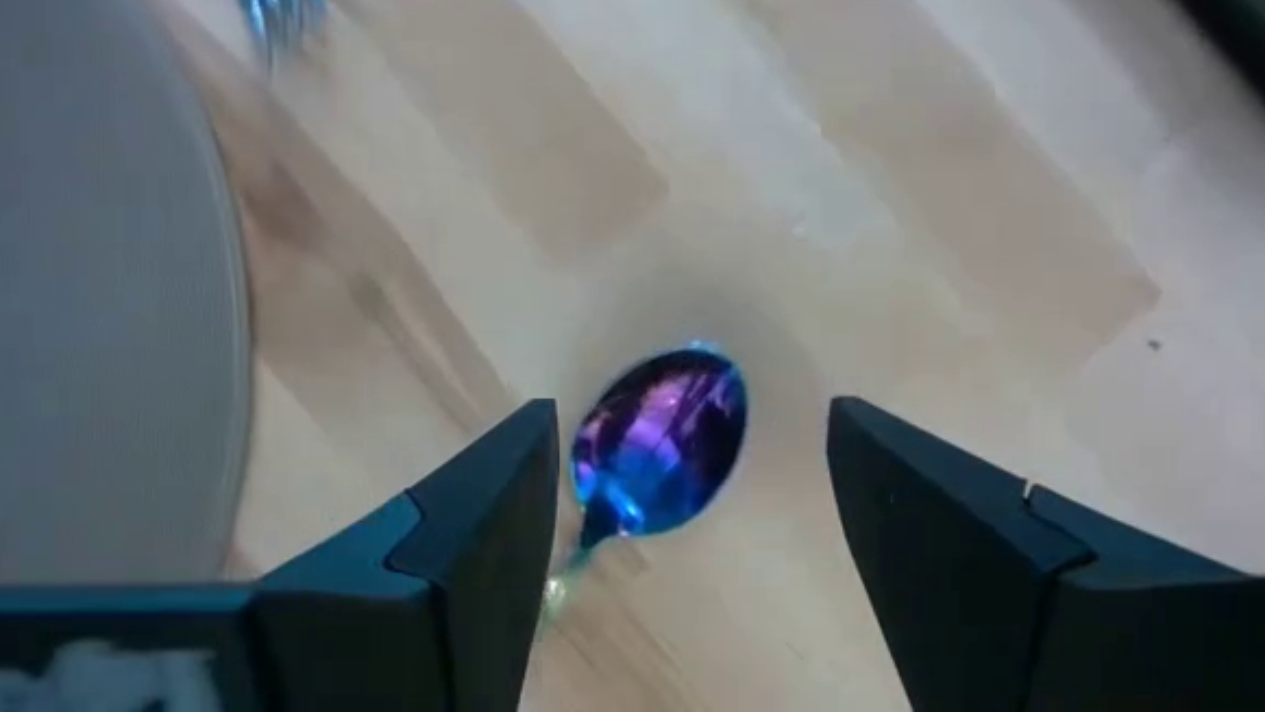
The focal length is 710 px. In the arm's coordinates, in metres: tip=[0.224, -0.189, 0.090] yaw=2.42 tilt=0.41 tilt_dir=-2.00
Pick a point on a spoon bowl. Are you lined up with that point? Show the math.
Spoon bowl: at (658, 440)
Spot straight below the gripper: (716, 395)
Offset right in the image ≈ -0.015 m
Offset up in the image ≈ -0.012 m
Image right, in the arm's axes = (cos(yaw), sin(yaw)) = (cos(2.42), sin(2.42)) = (-0.751, 0.661)
Image up, in the arm's axes = (-sin(yaw), cos(yaw)) = (-0.661, -0.751)
Move = offset right · image right + offset up · image up = -0.015 · (-0.751, 0.661) + (-0.012) · (-0.661, -0.751) = (0.019, -0.001) m
Goal = tip + move = (0.224, -0.189) + (0.019, -0.001) = (0.243, -0.190) m
Distance to move = √(0.019² + (-0.001)²) = 0.019 m
Lined up (within 0.02 m)? 0.019 < 0.02, so yes
